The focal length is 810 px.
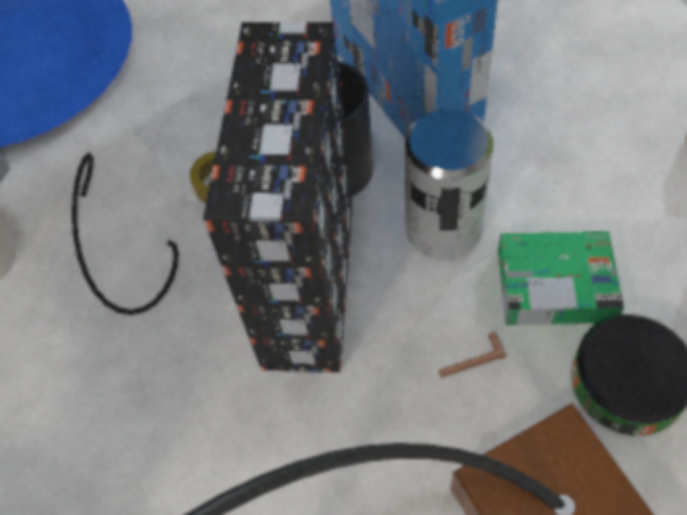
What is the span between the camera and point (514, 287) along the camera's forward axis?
631 millimetres

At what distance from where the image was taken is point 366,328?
2.140ft

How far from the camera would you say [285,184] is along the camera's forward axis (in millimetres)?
463

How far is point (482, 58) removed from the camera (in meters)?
0.629

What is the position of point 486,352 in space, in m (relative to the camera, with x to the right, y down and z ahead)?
(0.112, 0.074, 0.635)

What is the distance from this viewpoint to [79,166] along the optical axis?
0.753 m

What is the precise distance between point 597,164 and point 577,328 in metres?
0.167

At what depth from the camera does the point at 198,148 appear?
76.1cm

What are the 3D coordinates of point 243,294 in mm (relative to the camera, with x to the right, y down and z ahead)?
(-65, 24, 531)

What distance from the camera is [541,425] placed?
55.4 cm

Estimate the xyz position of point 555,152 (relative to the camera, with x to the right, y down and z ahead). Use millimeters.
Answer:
(194, -96, 730)

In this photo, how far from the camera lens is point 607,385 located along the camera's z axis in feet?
1.893

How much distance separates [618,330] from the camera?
1.962ft
